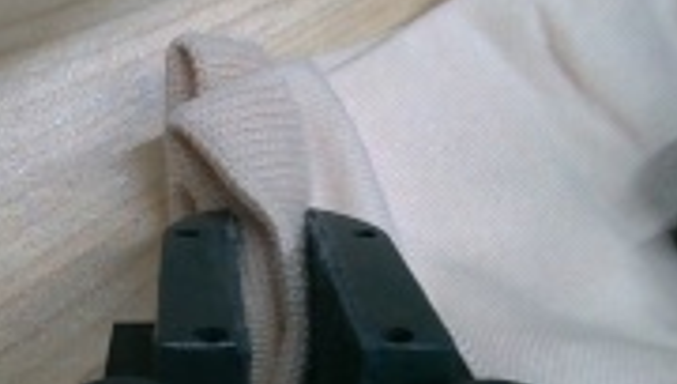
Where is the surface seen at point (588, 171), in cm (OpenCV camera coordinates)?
(4.0, -0.3, 14.3)

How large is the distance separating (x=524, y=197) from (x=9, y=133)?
0.257ft

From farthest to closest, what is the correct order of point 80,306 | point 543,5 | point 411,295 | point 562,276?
1. point 543,5
2. point 562,276
3. point 80,306
4. point 411,295

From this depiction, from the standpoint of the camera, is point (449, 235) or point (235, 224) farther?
point (449, 235)

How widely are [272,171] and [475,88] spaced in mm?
55

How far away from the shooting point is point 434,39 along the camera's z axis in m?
0.14

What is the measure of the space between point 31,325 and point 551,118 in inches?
3.59

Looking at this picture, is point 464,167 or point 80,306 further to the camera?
point 464,167

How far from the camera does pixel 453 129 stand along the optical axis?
133 millimetres

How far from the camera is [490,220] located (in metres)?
0.13

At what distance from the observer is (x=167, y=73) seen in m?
0.12

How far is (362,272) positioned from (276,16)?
0.221ft

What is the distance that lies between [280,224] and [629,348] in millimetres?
60

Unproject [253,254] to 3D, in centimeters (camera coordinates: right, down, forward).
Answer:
(-1.0, 0.7, 9.6)

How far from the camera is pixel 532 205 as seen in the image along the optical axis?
0.13 meters

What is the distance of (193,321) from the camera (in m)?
0.08

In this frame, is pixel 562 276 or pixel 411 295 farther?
pixel 562 276

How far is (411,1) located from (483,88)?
2.5cm

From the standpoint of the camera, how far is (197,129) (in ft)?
0.31

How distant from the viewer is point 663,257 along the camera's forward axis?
14.0cm

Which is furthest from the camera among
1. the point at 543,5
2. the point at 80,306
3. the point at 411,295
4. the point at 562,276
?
the point at 543,5

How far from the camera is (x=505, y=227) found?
0.13 metres

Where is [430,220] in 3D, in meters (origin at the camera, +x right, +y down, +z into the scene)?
(0.013, 0.004, 0.122)
